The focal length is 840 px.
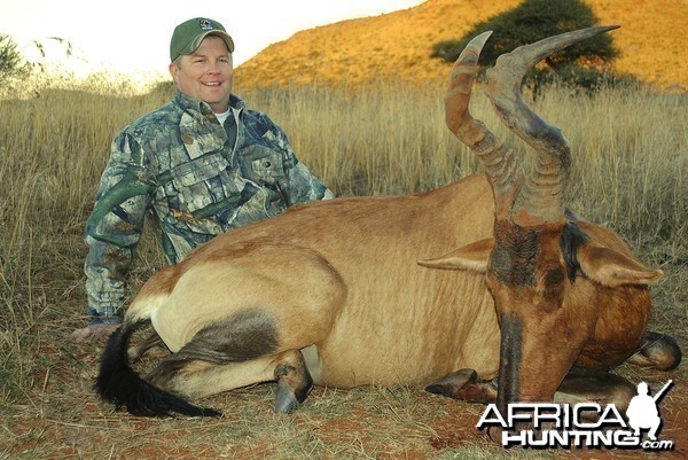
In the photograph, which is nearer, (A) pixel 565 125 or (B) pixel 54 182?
(B) pixel 54 182

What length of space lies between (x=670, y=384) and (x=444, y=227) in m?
1.49

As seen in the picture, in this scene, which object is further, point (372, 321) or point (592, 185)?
point (592, 185)

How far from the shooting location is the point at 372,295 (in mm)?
4523

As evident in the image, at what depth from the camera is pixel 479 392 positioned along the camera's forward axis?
14.4ft

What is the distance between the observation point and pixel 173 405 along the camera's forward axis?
412 centimetres

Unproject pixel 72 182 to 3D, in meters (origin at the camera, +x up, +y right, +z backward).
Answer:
(0.53, -3.04, -9.42)

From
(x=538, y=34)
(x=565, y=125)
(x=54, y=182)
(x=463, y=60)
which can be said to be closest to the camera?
(x=463, y=60)

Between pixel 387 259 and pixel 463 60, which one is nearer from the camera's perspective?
pixel 463 60

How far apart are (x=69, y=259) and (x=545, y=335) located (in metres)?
4.67

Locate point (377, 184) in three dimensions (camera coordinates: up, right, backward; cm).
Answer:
(56, 41, -1020)

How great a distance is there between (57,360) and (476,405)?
2.54 m

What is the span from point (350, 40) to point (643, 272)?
43.9 m

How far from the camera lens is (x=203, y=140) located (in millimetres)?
5934

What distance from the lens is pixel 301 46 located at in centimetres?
4722

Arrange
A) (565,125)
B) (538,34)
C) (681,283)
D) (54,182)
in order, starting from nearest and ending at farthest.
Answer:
(681,283)
(54,182)
(565,125)
(538,34)

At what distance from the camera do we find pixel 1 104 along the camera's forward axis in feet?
39.4

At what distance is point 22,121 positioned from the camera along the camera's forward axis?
1141cm

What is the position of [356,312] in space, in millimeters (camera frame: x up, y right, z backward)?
(-440, 64, -4473)

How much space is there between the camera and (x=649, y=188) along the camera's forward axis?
345 inches

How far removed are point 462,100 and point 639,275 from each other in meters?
1.08

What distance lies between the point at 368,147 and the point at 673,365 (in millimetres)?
6807

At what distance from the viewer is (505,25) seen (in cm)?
2619
